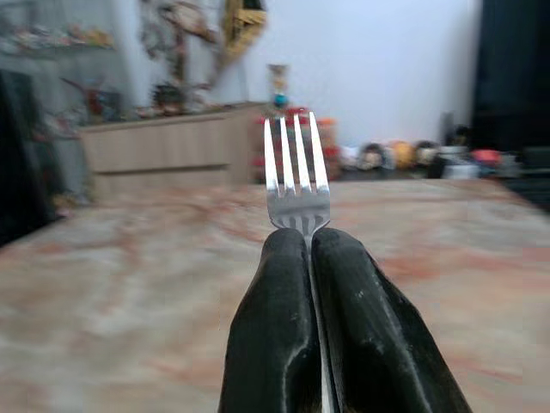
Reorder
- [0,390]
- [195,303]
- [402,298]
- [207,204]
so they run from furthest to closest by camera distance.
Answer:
[207,204] > [195,303] > [0,390] > [402,298]

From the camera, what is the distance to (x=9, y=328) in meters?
0.377

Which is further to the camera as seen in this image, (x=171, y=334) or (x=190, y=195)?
(x=190, y=195)

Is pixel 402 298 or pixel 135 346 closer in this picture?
pixel 402 298

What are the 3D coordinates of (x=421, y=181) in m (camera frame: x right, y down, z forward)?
(0.373, -0.053, 0.899)

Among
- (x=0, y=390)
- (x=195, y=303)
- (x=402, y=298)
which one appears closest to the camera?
(x=402, y=298)

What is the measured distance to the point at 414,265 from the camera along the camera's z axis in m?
0.426

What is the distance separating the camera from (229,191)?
0.886m

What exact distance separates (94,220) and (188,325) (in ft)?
1.873

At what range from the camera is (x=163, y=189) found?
0.925m

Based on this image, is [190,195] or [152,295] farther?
[190,195]

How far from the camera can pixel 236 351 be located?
0.061 metres

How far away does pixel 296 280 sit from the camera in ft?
0.228

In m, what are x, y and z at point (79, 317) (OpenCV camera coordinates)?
(-0.220, 0.128, 0.385)

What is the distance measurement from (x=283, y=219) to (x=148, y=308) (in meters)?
0.329

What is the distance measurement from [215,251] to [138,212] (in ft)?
1.276

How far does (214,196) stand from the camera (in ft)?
2.819

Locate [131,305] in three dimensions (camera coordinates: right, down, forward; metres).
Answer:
(-0.168, 0.118, 0.400)

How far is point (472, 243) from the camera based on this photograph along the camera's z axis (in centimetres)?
47.1

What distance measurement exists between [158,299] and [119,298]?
50mm

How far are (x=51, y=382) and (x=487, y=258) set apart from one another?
0.479 meters

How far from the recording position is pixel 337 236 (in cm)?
8.7
